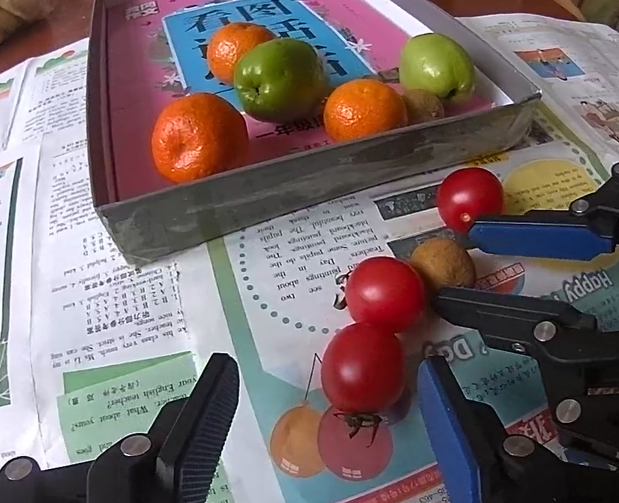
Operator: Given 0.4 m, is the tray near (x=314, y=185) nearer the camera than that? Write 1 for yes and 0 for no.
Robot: 1
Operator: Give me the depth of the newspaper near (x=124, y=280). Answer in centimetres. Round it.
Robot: Its depth is about 17 cm.
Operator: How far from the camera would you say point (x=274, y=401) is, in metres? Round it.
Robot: Maybe 0.14 m.
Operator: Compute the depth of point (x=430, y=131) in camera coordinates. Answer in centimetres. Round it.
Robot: Depth: 17 cm.
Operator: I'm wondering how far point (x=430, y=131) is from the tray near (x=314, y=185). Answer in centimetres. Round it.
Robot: Roughly 6 cm in a straight line.
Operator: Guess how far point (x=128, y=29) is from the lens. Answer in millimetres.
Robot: It's about 286 mm away.
